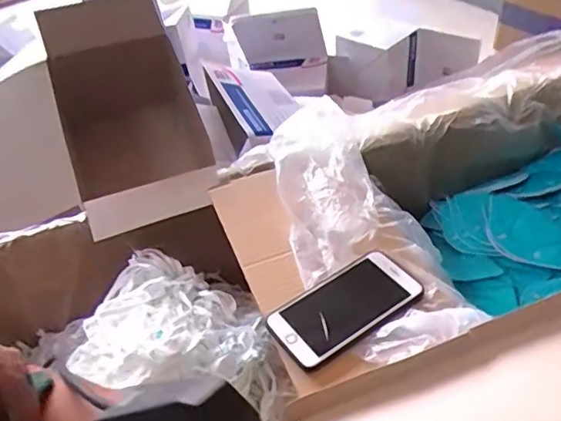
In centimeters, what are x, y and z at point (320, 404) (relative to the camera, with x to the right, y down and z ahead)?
(3.0, 14.6, 42.2)

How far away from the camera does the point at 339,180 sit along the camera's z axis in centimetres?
67.9

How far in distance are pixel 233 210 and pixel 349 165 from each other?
173mm

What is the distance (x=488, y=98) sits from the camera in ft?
2.826

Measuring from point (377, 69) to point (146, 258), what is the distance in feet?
4.005

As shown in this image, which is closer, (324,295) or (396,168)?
(324,295)

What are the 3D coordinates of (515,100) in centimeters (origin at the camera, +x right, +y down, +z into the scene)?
(36.5, -17.1, 87.5)

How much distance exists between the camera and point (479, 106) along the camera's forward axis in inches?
33.77

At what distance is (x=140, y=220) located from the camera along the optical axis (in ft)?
2.464

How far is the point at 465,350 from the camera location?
0.409 metres

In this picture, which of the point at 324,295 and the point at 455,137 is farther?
the point at 455,137

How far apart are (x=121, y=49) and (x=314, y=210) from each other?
1.281 feet

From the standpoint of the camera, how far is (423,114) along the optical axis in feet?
2.800

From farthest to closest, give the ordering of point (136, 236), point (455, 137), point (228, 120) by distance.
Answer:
1. point (228, 120)
2. point (455, 137)
3. point (136, 236)

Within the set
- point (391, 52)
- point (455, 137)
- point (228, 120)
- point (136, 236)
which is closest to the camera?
point (136, 236)

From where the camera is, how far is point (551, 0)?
1414 mm

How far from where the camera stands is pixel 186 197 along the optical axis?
2.509 feet

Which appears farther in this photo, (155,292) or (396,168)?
(396,168)

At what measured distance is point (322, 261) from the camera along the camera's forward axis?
63.8 cm

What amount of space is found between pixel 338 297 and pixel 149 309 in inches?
8.74

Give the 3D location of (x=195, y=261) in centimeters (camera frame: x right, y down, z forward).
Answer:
(-12.8, 7.6, 84.8)

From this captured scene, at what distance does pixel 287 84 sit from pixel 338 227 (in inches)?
39.87

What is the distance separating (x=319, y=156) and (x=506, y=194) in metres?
0.350
